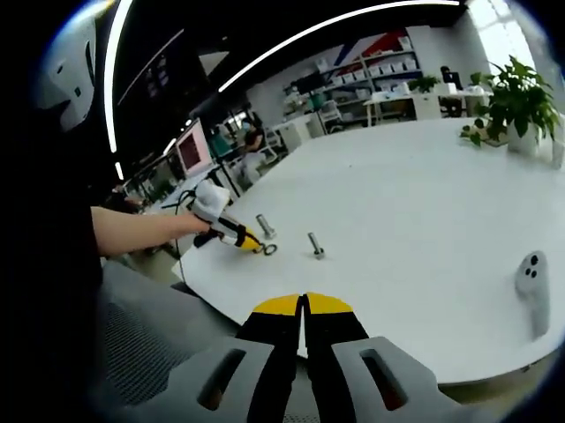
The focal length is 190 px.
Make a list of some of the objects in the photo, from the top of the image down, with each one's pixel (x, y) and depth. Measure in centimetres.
- green potted plant: [424, 84]; 195.9 cm
- white desk: [426, 106]; 193.5 cm
- white desk: [295, 132]; 342.5 cm
- white office chair: [273, 138]; 376.5 cm
- computer monitor: [192, 148]; 81.1 cm
- metal bolt: [269, 232]; 46.5 cm
- metal bolt: [319, 251]; 33.9 cm

